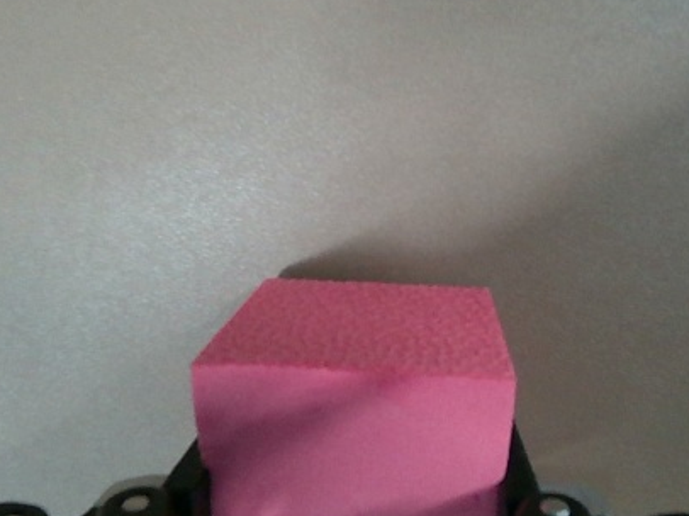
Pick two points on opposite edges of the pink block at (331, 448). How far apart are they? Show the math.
Real span ≈ 5.8 cm
Edges: (201, 448), (506, 448)
Span in pixels = 506 - 201 = 305 px
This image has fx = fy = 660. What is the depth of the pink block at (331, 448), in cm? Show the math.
Depth = focal length × real span / span in pixels = 660 × 5.8 / 305 = 12.6 cm
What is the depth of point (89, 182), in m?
0.183
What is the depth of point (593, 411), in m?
0.185
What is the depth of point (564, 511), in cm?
11.3
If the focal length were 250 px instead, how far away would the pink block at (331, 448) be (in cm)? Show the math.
Depth = focal length × real span / span in pixels = 250 × 5.8 / 305 = 4.8 cm
